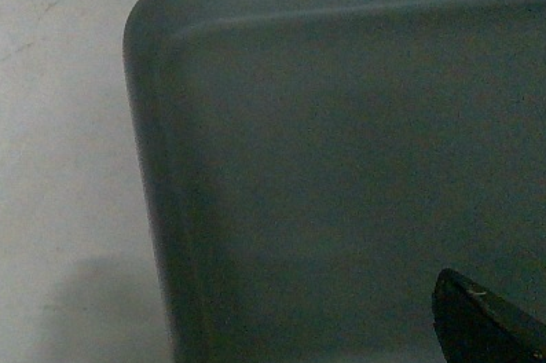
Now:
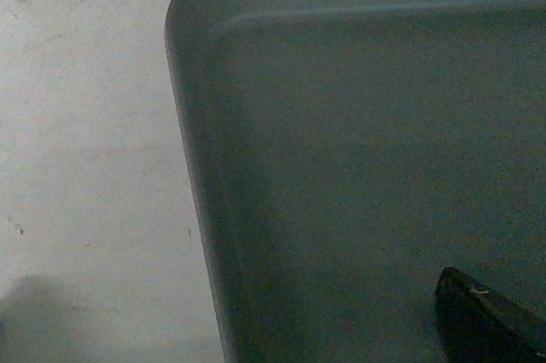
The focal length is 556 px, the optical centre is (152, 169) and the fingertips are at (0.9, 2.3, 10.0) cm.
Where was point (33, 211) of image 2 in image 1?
[8, 218]
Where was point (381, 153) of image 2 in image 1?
[338, 154]
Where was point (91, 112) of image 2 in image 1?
[60, 121]
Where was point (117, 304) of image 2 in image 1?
[87, 302]
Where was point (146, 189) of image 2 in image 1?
[112, 194]
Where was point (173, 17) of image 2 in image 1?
[130, 33]
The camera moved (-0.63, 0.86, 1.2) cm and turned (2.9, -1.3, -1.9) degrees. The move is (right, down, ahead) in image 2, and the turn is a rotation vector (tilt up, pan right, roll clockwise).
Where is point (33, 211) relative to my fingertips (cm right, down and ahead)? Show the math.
Match in image 1: (8, 218)
Lens distortion: small
Without the rotation = (8, 218) rotated by (-2.9, 1.3, 1.9) degrees = (19, 242)
Parallax in y = 242 − 211 = 31 px
Pixels from centre = 242 − 169 = 73 px
Depth = (focal length × move down − pixels from centre × move ahead) ÷ parallax = (556 × 0.86 − 73 × 1.2) ÷ 31 = (478.16 − 87.6) ÷ 31 = 390.56 ÷ 31 = 12.6 cm
Right of the camera = (x − centre x) × depth ÷ focal length = (33 − 152) × 12.6 ÷ 556 = -2.7 cm
Down from the camera = (y − centre y) × depth ÷ focal length = (211 − 169) × 12.6 ÷ 556 = 1.0 cm
From the fingertips = (right, down, depth) − fingertips = (-2.7, 1.0, 12.6) − (0.9, 2.3, 10.0) = (-3.6, -1.3, 2.6) cm
Would the fingertips close on that exact spot? no
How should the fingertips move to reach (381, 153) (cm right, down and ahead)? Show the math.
Match in image 1: (338, 154)
Lens distortion: small
Without the rotation = (338, 154) rotated by (-2.9, 1.3, 1.9) degrees = (352, 189)
Parallax in y = 189 − 153 = 36 px
Pixels from centre = 189 − 169 = 20 px
Depth = (focal length × move down − pixels from centre × move ahead) ÷ parallax = (556 × 0.86 − 20 × 1.2) ÷ 36 = (478.16 − 24) ÷ 36 = 454.16 ÷ 36 = 12.6 cm
Right of the camera = (x − centre x) × depth ÷ focal length = (381 − 152) × 12.6 ÷ 556 = 5.2 cm
Down from the camera = (y − centre y) × depth ÷ focal length = (153 − 169) × 12.6 ÷ 556 = -0.4 cm
From the fingertips = (right, down, depth) − fingertips = (5.2, -0.4, 12.6) − (0.9, 2.3, 10.0) = (4.3, -2.7, 2.6) cm
Would the fingertips close on that exact spot? no
